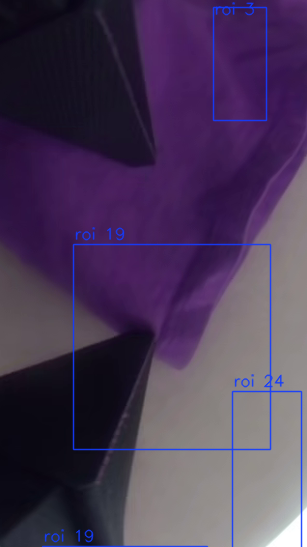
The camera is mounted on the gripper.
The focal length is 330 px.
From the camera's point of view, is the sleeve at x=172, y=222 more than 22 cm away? nope
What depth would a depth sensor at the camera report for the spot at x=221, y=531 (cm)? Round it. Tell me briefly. Estimated at 12 cm.
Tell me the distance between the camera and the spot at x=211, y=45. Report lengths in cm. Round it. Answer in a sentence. The depth is 12 cm.
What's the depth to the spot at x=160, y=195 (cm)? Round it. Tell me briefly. Maybe 12 cm.
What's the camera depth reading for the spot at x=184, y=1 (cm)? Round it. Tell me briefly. Maybe 12 cm.
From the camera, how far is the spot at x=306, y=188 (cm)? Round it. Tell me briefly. 13 cm.
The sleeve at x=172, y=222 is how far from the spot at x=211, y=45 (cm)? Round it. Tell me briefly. Just about 8 cm.
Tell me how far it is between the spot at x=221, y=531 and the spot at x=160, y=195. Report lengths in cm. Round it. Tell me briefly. 16 cm or so.
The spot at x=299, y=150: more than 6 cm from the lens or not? yep
